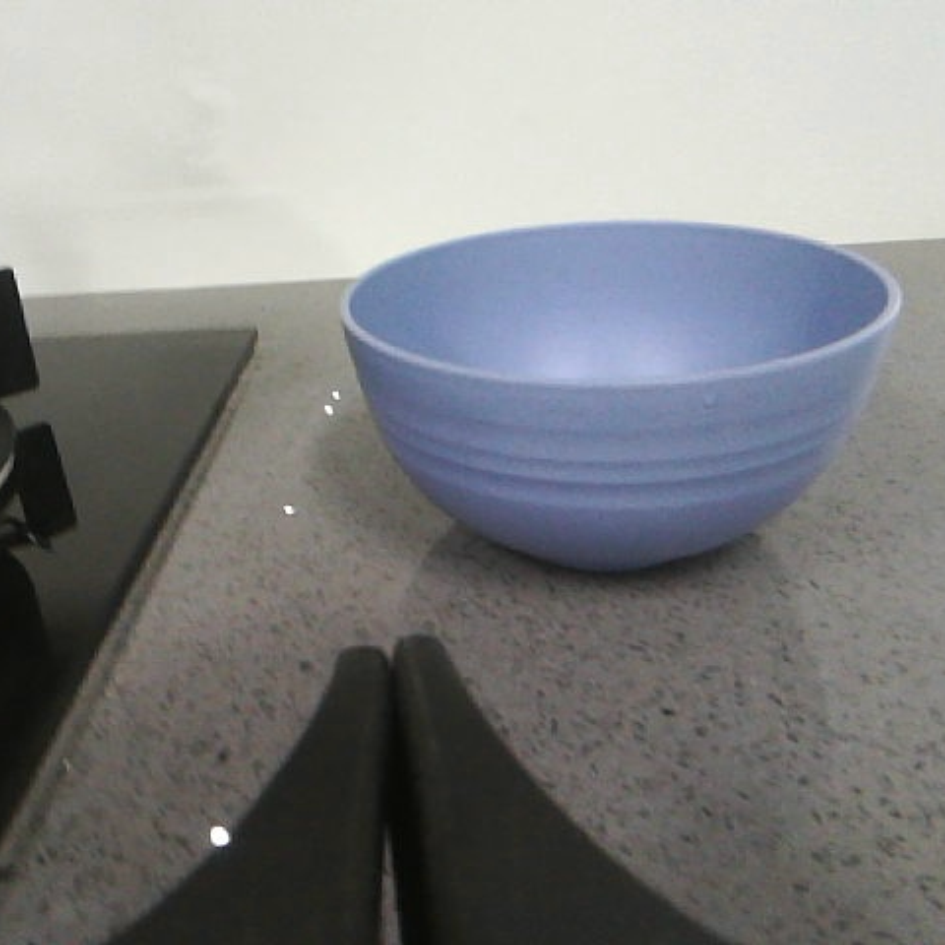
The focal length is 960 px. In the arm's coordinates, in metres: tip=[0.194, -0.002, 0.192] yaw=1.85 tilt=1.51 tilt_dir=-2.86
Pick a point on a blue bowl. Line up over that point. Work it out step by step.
Blue bowl: at (625, 384)
Going straight down, the gripper lands: below the picture
Error right in the picture ≈ 0.050 m
Error up in the picture ≈ 0.098 m
Picture right, in the arm's axes = (cos(yaw), sin(yaw)) = (cos(1.85), sin(1.85)) = (-0.276, 0.961)
Picture up, in the arm's axes = (-sin(yaw), cos(yaw)) = (-0.961, -0.276)
Move = error right × picture right + error up × picture up = 0.050 × (-0.276, 0.961) + 0.098 × (-0.961, -0.276) = (-0.108, 0.021) m
New position = tip + move = (0.194, -0.002) + (-0.108, 0.021) = (0.086, 0.019) m
Length of the move = √((-0.108)² + 0.021²) = 0.110 m
Lined up before moving (within 0.02 m)? 0.110 ≥ 0.02, so no
